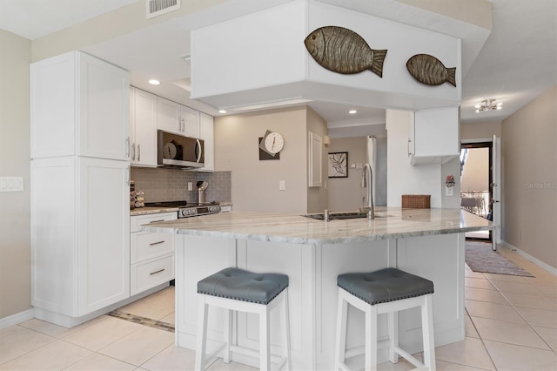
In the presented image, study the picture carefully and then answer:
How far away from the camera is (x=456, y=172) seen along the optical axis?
9.93ft

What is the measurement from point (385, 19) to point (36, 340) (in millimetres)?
3390

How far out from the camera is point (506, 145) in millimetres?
5398

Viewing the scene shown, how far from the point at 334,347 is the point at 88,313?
6.72 ft

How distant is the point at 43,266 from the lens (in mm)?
2557

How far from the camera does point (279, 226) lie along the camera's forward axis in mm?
1675

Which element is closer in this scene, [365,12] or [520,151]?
[365,12]

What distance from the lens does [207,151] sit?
173 inches

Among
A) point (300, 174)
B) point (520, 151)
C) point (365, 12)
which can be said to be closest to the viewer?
point (365, 12)

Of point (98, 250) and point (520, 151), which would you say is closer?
point (98, 250)

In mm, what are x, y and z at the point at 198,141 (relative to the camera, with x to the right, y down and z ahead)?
(-1101, -608, 4129)

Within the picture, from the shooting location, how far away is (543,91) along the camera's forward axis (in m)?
3.97

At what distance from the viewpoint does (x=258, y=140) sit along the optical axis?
4254 mm

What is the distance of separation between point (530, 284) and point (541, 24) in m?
2.81

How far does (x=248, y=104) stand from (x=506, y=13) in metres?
1.95

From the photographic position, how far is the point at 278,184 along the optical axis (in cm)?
411

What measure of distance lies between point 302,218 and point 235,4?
143 cm

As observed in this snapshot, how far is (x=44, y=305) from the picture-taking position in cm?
254

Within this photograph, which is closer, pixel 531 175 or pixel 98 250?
pixel 98 250

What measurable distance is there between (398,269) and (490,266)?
3198 mm

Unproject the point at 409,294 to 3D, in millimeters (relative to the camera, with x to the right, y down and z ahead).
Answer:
(669, 558, 1525)

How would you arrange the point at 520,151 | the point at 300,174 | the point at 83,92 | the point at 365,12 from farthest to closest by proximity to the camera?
the point at 520,151 > the point at 300,174 > the point at 83,92 > the point at 365,12

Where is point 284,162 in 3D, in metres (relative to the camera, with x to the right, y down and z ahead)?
(0.08, -0.31, 4.07)
